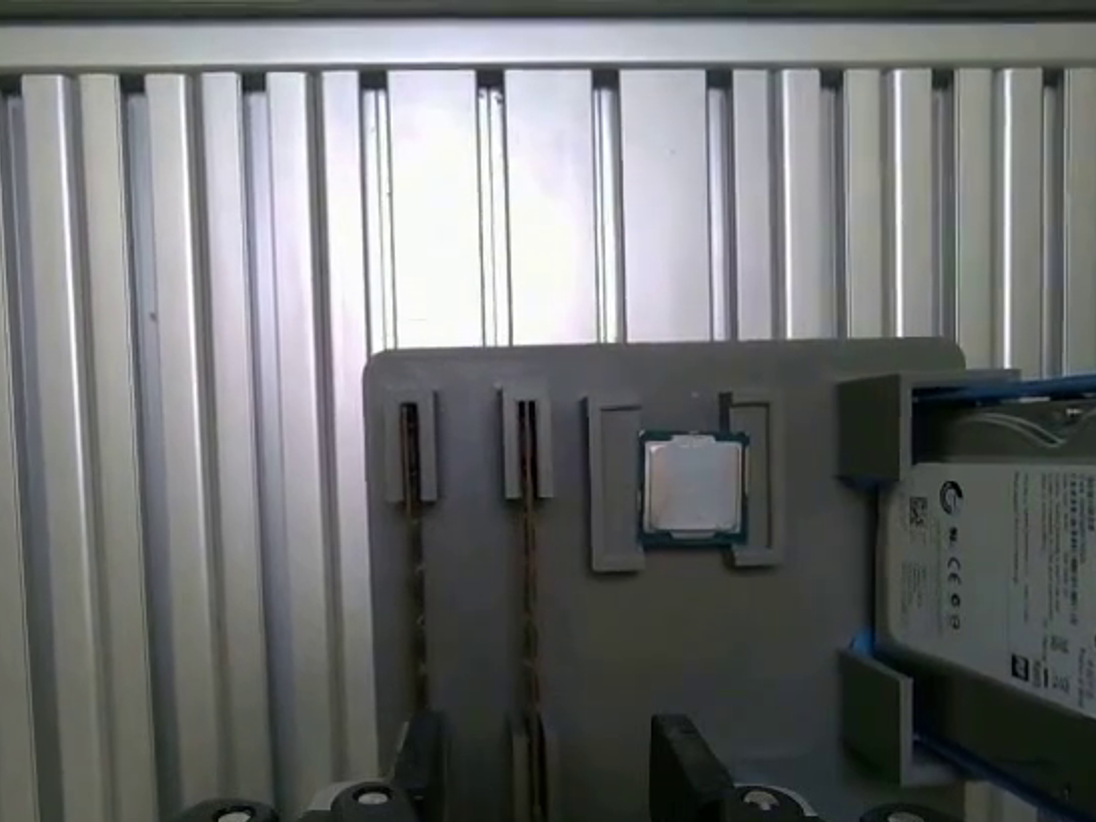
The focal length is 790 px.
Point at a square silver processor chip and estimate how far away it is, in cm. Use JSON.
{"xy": [694, 472], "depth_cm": 25.3}
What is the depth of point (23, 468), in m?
0.263
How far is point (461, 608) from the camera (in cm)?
26.4
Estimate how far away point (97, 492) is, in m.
0.265
